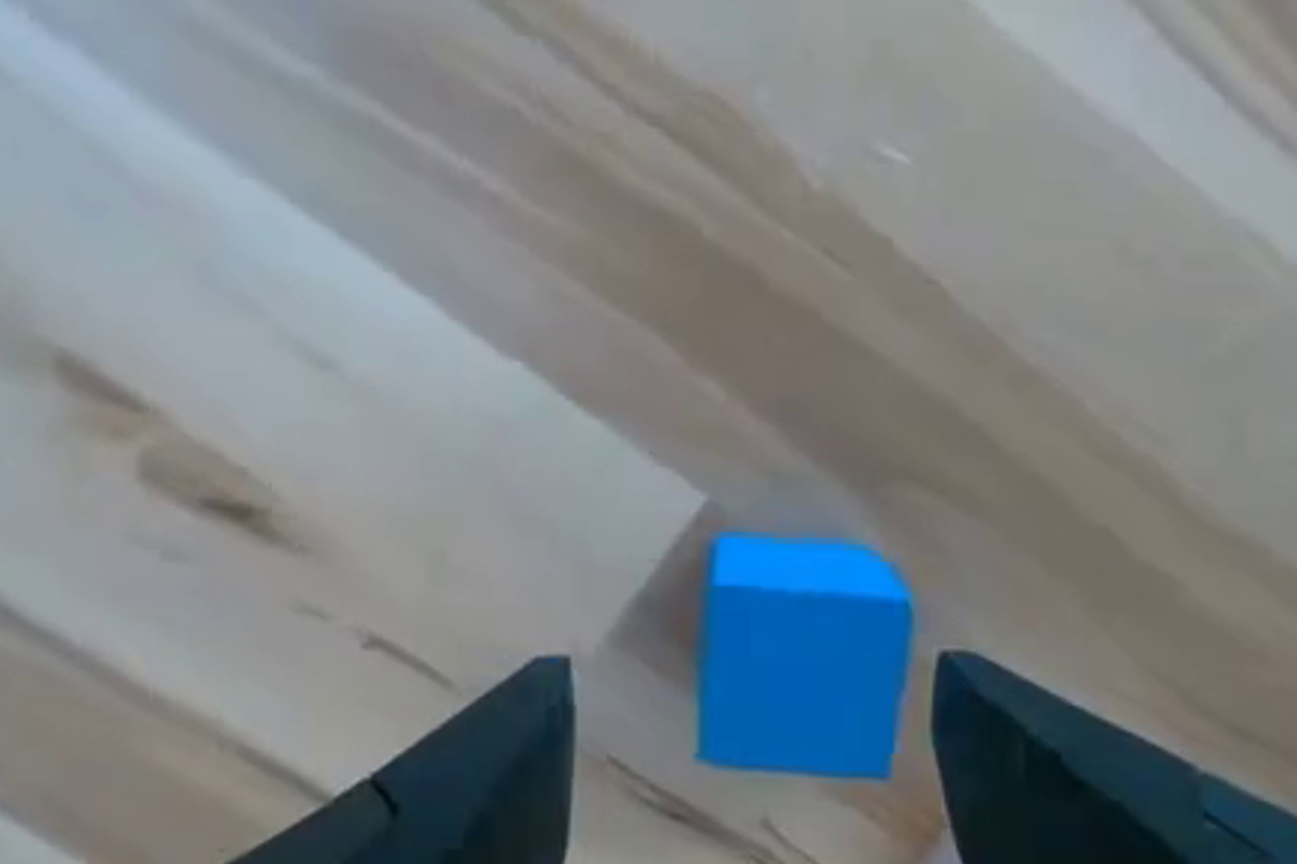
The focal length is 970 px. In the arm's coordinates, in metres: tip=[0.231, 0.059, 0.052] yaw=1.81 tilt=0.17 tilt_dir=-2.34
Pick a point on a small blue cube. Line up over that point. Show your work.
Small blue cube: at (811, 605)
Going straight down, the gripper lands at: (768, 605)
Gap right in the image ≈ 0.006 m
Gap up in the image ≈ 0.000 m
Image right, in the arm's axes = (cos(yaw), sin(yaw)) = (cos(1.81), sin(1.81)) = (-0.237, 0.972)
Image up, in the arm's axes = (-sin(yaw), cos(yaw)) = (-0.972, -0.237)
Move = gap right × image right + gap up × image up = 0.006 × (-0.237, 0.972) + 0.000 × (-0.972, -0.237) = (-0.001, 0.006) m
Goal = tip + move = (0.231, 0.059) + (-0.001, 0.006) = (0.230, 0.065) m
Length of the move = √((-0.001)² + 0.006²) = 0.006 m
Already lined up (within 0.02 m)? 0.006 < 0.02, so yes
